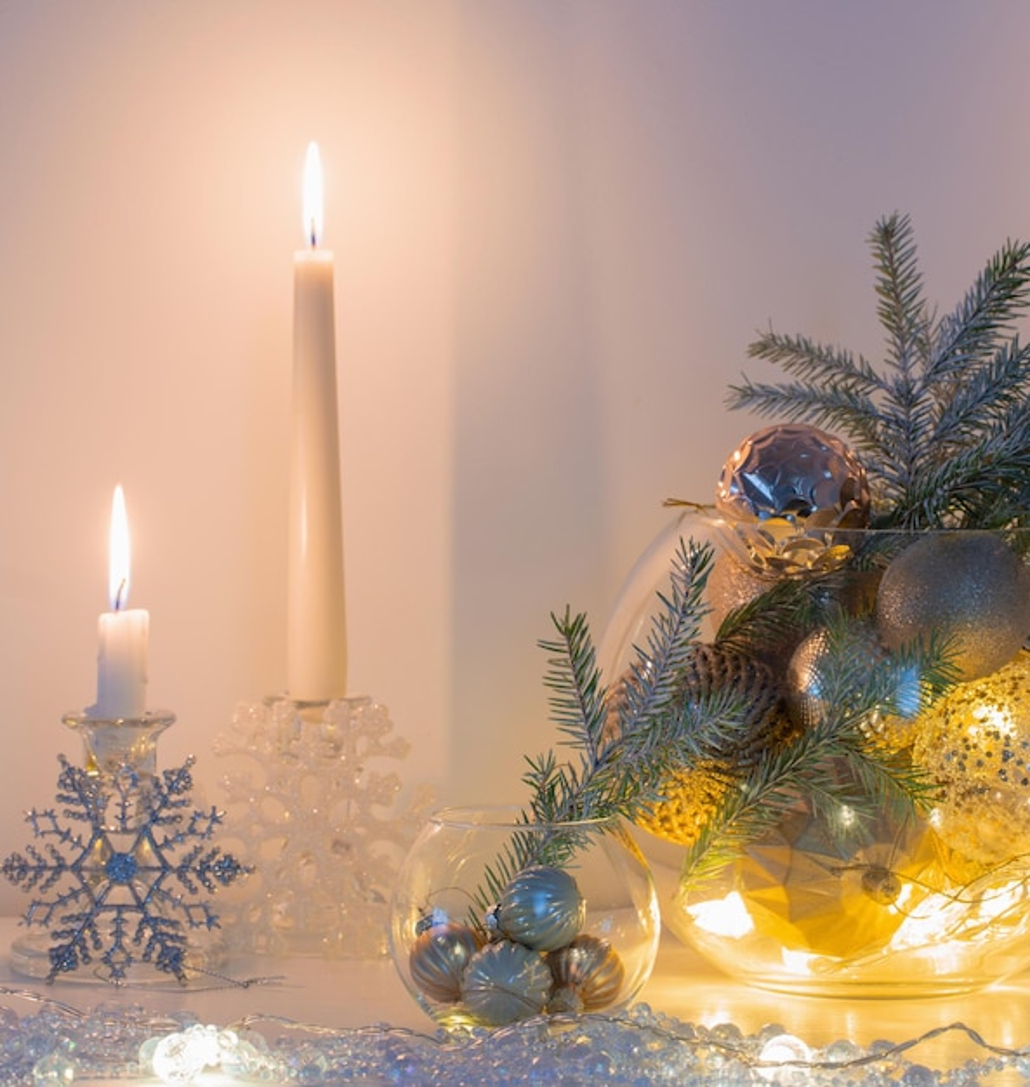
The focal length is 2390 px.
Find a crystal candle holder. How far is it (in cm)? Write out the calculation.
Location: (318, 825)
Endpoints: (315, 704), (322, 954)
Size in the image = sqrt((322 - 315)^2 + (954 - 704)^2) = 250 px
Real size ≈ 10.7 cm
Distance = focal length * real size / size in the image = 2390 * 10.7 / 250 = 102.3 cm
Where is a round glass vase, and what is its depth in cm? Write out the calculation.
Location: (523, 919)
Endpoints: (391, 922), (655, 915)
Size in the image = sqrt((655 - 391)^2 + (922 - 915)^2) = 264 px
Real size ≈ 9.5 cm
Distance = focal length * real size / size in the image = 2390 * 9.5 / 264 = 86.0 cm
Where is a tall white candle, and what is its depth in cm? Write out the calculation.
Location: (313, 478)
Endpoints: (313, 144), (318, 697)
Size in the image = sqrt((318 - 313)^2 + (697 - 144)^2) = 553 px
Real size ≈ 24.0 cm
Distance = focal length * real size / size in the image = 2390 * 24.0 / 553 = 103.7 cm
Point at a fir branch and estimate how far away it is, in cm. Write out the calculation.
Location: (596, 738)
Endpoints: (481, 909), (707, 547)
Size in the image = sqrt((707 - 481)^2 + (909 - 547)^2) = 427 px
Real size ≈ 16.1 cm
Distance = focal length * real size / size in the image = 2390 * 16.1 / 427 = 90.1 cm
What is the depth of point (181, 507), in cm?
110.4
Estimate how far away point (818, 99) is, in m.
1.144
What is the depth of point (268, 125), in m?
1.107
